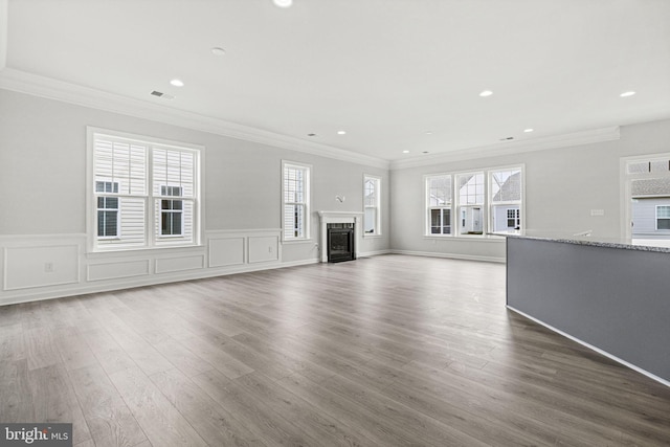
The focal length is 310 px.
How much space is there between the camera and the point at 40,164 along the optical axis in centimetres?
413

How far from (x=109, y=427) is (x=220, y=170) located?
4.97 m

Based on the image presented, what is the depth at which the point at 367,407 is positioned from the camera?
1760 millimetres

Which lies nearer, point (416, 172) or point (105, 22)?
point (105, 22)

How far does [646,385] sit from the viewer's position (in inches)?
78.2

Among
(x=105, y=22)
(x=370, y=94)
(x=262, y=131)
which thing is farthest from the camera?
(x=262, y=131)

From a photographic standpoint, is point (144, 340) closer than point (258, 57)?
Yes

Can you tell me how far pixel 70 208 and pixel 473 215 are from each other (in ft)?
27.7

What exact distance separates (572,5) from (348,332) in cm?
349

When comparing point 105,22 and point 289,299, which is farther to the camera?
point 289,299

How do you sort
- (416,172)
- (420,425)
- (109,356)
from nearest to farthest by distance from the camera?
(420,425) < (109,356) < (416,172)

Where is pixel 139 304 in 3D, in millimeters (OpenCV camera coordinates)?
(-2490, 1028, 3965)

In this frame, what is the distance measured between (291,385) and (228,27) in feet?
10.4

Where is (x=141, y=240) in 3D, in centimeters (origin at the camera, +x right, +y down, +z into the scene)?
(-318, 28, 512)

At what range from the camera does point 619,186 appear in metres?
6.18

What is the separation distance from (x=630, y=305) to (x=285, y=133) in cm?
606

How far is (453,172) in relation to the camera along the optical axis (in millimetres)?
8531

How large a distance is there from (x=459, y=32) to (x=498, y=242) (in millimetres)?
6022

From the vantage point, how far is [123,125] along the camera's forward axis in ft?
15.8

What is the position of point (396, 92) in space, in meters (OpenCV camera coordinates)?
(0.89, -1.89, 4.50)

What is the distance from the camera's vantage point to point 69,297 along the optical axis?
14.0 feet

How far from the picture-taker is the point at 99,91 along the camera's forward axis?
14.7ft

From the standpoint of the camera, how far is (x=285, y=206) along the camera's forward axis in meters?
7.19
